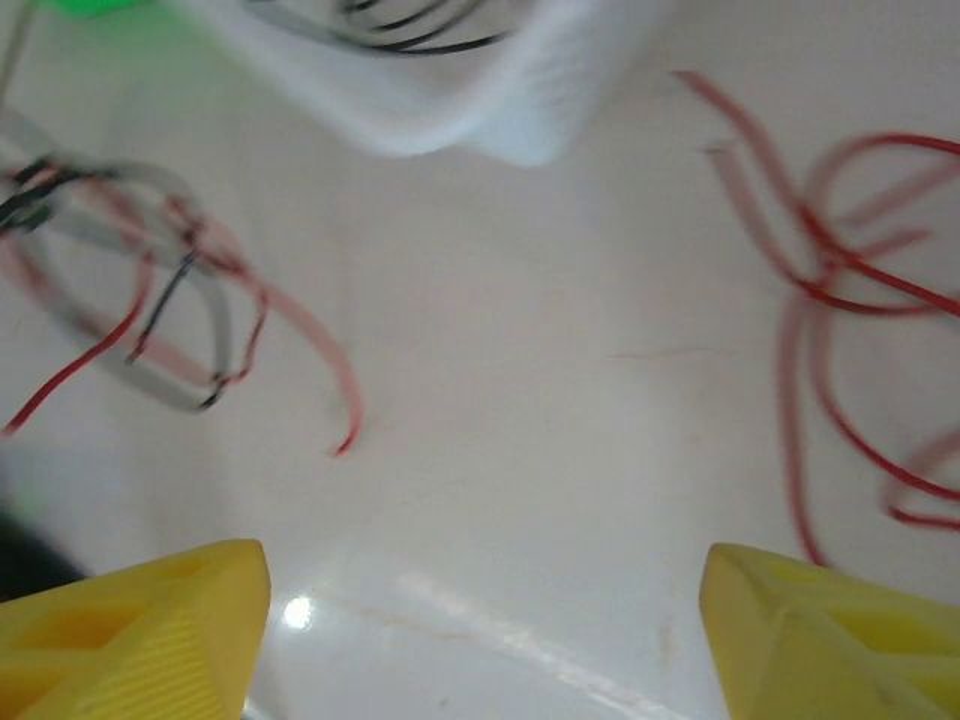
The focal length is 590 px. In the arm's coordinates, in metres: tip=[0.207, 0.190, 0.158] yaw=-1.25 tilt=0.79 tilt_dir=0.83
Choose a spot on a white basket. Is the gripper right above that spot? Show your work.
White basket: at (555, 90)
Where the gripper would land: (654, 518)
Gap right in the picture ≈ -0.016 m
Gap up in the picture ≈ 0.150 m
Picture right, in the arm's axes = (cos(yaw), sin(yaw)) = (cos(-1.25), sin(-1.25)) = (0.315, -0.949)
Picture up, in the arm's axes = (-sin(yaw), cos(yaw)) = (0.949, 0.315)
Move = gap right × picture right + gap up × picture up = -0.016 × (0.315, -0.949) + 0.150 × (0.949, 0.315) = (0.137, 0.062) m
Goal = tip + move = (0.207, 0.190) + (0.137, 0.062) = (0.344, 0.252) m
Distance to move = √(0.137² + 0.062²) = 0.150 m
Lined up (within 0.02 m)? 0.150 ≥ 0.02, so no
